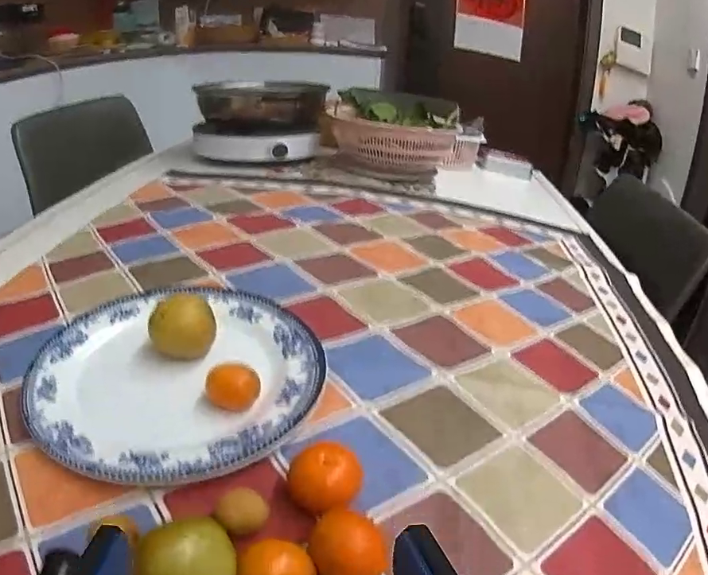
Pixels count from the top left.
The z-distance from the camera to the yellow-green round fruit at [181, 327] is 32.4 cm.
Subtracting the depth of the large green fruit at [185, 567] from that of the small orange at [233, 385] gives 13.3 cm.
Looking through the camera, pixel [208, 541] is about 17.7 cm away.
Between pixel [577, 433] and the blue-and-white plate at [64, 425], the lens is nearest to the blue-and-white plate at [64, 425].
Pixel [68, 425] appears at a camera distance of 26.6 cm.
In the real scene, the large green fruit at [185, 567] and the yellow-green round fruit at [181, 327] are separated by 18.8 cm, point to point.
From where the picture was taken, pixel [390, 86] is about 209.6 cm away.
The blue-and-white plate at [64, 425] and the small orange at [233, 385] are 11.4 cm apart.
